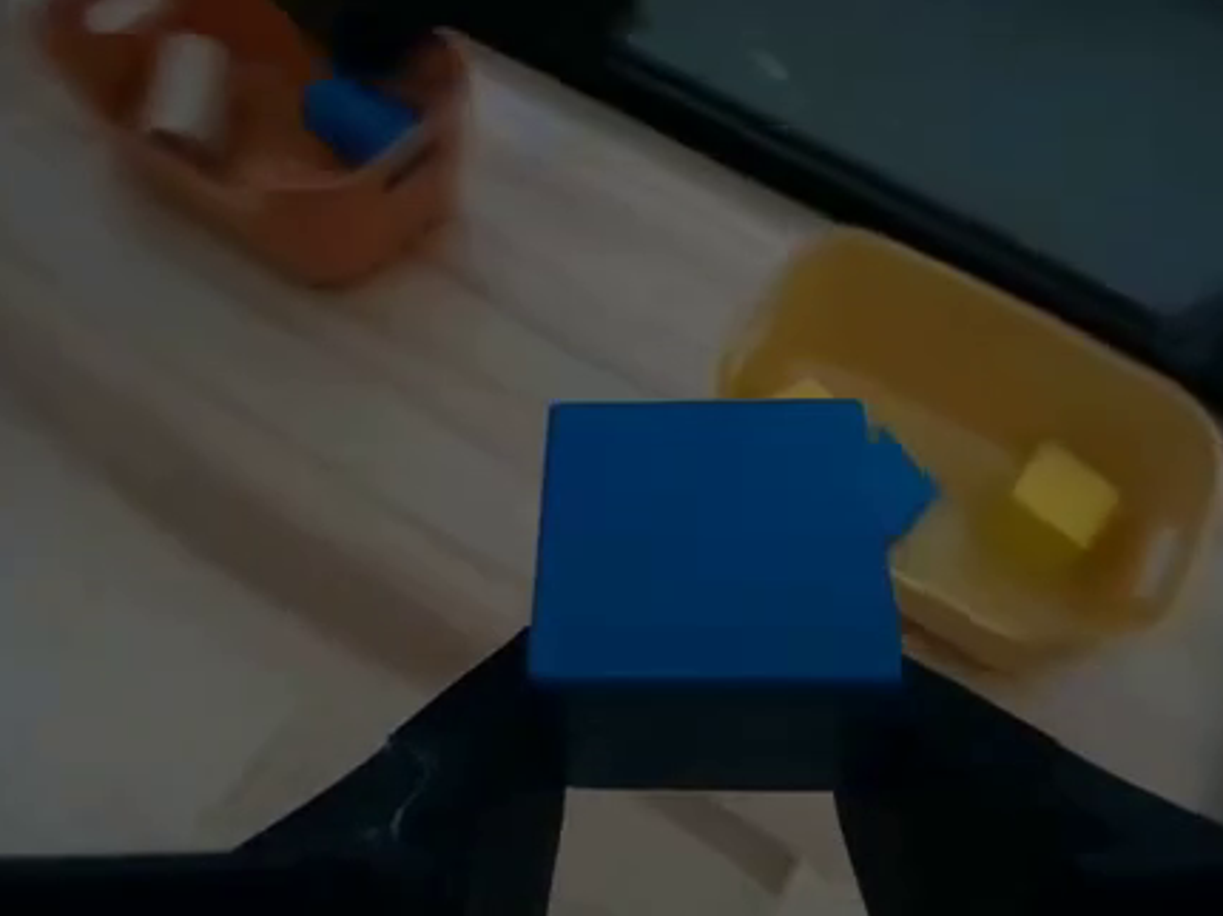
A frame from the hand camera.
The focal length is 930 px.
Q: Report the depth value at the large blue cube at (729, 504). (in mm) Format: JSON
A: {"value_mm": 91}
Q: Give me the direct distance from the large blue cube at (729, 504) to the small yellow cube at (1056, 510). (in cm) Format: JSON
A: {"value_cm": 25.7}
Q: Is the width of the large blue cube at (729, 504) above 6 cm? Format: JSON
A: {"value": false}
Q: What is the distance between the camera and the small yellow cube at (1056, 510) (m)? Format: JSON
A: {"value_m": 0.309}
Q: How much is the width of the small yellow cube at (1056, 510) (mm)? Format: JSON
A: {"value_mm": 31}
